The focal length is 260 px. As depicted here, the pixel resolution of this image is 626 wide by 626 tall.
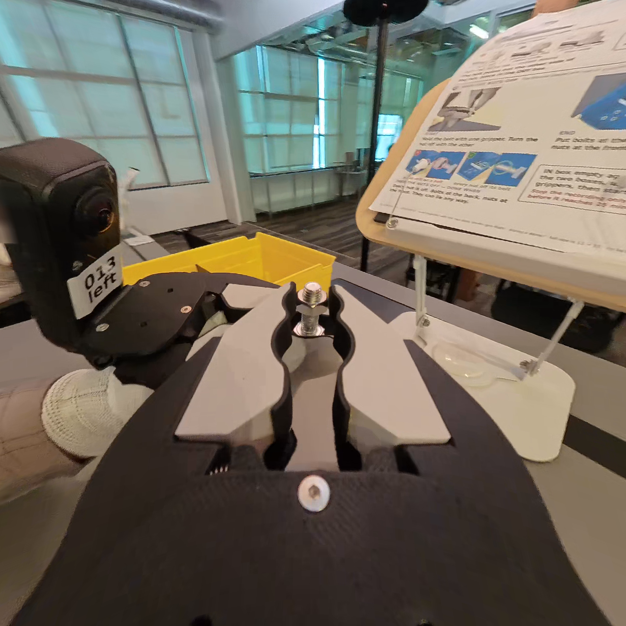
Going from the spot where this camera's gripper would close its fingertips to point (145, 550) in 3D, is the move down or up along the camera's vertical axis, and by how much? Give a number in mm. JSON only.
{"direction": "down", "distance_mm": 53}

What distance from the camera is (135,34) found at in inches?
140.84

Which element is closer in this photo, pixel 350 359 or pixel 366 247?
pixel 350 359

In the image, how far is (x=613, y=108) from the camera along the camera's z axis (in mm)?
222

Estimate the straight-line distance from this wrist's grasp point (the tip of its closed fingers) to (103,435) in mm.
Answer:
167

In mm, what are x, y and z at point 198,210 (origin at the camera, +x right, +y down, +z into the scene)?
(-2167, -1945, 4965)

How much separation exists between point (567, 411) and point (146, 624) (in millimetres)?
394

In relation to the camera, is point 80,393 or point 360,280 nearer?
point 80,393

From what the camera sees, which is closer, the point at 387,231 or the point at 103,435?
the point at 103,435

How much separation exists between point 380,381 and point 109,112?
17.960 feet

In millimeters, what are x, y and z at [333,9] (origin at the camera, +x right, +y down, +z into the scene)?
(194, -2889, 2503)

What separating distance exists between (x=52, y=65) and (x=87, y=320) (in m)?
5.313

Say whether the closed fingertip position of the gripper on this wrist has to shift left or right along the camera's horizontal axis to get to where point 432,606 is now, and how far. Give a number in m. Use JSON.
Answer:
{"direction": "right", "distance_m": 0.017}

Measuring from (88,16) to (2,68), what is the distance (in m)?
1.196

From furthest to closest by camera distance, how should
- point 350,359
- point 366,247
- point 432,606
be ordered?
point 366,247, point 350,359, point 432,606

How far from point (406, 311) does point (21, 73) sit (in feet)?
17.333

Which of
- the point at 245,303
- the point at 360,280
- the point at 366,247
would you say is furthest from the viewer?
the point at 366,247

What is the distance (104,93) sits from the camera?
3.616m

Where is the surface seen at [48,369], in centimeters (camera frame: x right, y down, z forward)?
(-36.5, 7.8, 36.2)

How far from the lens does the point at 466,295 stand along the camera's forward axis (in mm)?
2553

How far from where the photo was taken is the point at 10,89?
309.1 cm

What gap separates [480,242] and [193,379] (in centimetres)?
24.7

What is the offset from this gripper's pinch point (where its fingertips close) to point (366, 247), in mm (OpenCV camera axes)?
(385, -460, 1746)

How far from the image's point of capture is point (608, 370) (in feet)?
1.104

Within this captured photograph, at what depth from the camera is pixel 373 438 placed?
0.067 metres

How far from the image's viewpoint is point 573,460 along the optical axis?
0.803 feet

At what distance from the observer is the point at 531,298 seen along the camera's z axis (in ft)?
5.155
